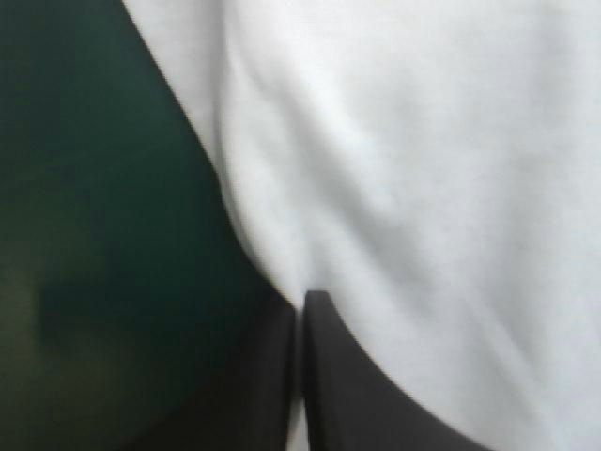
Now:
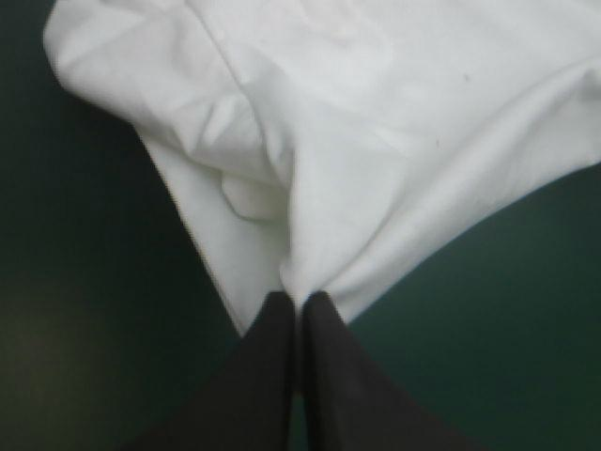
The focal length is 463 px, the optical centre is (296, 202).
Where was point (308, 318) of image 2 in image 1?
on the gripper
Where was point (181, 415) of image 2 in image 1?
on the gripper
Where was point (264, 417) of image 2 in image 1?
on the gripper
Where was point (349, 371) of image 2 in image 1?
on the gripper
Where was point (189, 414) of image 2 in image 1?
on the gripper
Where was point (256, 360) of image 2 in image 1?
on the gripper
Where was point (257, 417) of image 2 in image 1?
on the gripper
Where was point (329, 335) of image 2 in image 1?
on the gripper
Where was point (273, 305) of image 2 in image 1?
on the gripper
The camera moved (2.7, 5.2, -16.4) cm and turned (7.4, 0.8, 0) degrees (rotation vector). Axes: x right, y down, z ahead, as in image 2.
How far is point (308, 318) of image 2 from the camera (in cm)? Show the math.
In image 1: it moves with the camera, so can't triangulate
Depth ≈ 10.2 cm
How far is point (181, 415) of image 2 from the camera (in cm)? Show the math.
In image 1: it moves with the camera, so can't triangulate
Depth ≈ 6.7 cm
